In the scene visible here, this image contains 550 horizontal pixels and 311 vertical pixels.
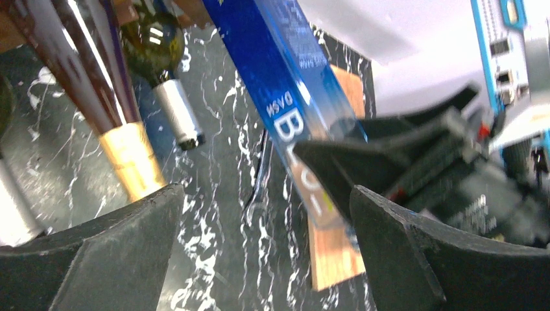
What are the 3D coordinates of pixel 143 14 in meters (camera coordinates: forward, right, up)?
(0.248, -0.113, 0.128)

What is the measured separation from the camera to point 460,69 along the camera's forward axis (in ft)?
2.126

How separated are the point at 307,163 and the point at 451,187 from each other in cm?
10.2

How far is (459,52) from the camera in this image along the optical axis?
0.654 meters

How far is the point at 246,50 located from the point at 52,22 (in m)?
0.133

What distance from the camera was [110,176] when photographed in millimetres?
306

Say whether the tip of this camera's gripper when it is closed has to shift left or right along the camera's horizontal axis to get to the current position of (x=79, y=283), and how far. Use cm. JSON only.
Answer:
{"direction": "left", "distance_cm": 4.5}

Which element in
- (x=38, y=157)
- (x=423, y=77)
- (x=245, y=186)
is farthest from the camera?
(x=423, y=77)

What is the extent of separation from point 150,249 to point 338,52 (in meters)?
0.657

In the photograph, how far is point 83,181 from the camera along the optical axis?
0.289 metres

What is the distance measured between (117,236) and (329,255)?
1.581 feet

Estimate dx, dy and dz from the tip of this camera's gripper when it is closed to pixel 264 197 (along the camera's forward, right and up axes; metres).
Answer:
(0.297, -0.005, -0.045)

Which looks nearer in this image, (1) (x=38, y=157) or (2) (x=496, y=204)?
(2) (x=496, y=204)

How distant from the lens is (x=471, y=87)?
7.90 inches

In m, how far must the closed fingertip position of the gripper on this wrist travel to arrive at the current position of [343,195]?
0.084

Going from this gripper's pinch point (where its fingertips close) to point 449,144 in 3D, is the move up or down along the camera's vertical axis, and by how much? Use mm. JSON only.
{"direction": "up", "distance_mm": 25}

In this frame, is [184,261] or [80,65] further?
[184,261]

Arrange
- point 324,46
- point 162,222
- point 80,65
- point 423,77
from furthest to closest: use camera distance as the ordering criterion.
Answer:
point 423,77
point 324,46
point 80,65
point 162,222

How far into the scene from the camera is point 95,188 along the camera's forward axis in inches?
11.61

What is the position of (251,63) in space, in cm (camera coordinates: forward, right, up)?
(24.0, -1.5, 8.2)

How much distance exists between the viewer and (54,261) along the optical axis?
2.42 inches

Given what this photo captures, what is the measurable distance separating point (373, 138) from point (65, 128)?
1.005ft

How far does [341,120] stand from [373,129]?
0.039 m

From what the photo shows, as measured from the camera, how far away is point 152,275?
4.45 inches

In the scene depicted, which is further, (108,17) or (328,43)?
(328,43)

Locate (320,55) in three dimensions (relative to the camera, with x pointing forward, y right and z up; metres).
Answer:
(0.248, 0.045, 0.091)

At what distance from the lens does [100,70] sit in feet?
0.565
